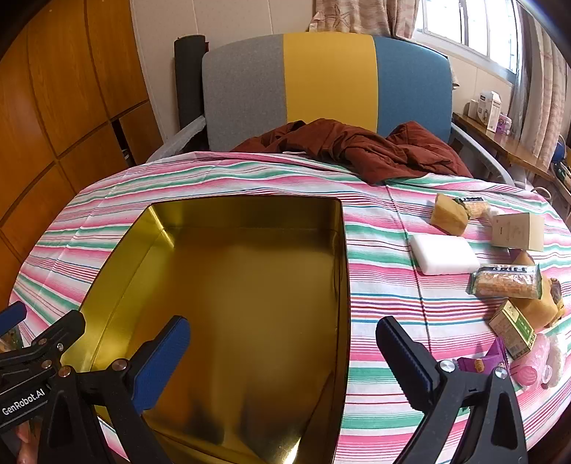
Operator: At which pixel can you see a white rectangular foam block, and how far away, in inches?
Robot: <444, 254>, 8.8 in
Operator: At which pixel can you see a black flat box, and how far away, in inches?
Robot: There isn't a black flat box in this view.
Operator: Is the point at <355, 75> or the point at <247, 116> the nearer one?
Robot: The point at <355, 75>
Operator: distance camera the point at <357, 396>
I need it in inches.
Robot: 5.6 in
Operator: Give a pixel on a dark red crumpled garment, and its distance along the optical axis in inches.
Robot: <361, 147>, 14.5 in
